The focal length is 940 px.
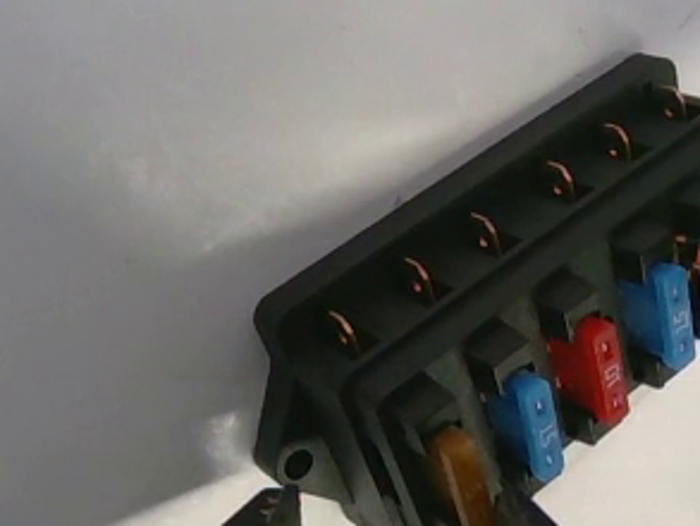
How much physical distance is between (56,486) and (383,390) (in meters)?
0.052

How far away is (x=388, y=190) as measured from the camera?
6.30 inches

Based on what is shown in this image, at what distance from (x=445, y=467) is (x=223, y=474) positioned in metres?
0.042

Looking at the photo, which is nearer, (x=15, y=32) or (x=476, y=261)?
(x=15, y=32)

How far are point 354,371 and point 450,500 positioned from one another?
0.081 ft

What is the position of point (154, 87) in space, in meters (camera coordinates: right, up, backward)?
(-0.027, 0.023, -0.133)

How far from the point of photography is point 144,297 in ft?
0.461

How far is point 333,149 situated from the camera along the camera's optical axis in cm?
15.2

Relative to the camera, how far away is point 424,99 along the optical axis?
159 millimetres

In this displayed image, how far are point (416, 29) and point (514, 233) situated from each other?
3.6 cm

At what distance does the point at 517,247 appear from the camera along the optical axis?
154 millimetres

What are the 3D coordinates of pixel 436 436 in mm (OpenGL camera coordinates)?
(13, -26, -137)

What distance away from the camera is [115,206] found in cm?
13.4

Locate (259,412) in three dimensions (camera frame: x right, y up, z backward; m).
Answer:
(-0.015, -0.025, -0.158)

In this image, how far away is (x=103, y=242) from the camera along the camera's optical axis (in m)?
0.135

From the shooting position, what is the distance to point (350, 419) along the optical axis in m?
0.141

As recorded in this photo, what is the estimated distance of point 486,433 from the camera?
0.146 metres

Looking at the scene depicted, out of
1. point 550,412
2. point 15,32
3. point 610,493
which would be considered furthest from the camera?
point 610,493

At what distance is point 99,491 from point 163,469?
1.1 cm

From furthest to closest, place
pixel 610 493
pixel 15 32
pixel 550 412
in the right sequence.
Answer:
pixel 610 493 > pixel 550 412 > pixel 15 32

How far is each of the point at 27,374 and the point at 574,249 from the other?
0.086m

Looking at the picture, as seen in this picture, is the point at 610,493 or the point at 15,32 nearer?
the point at 15,32
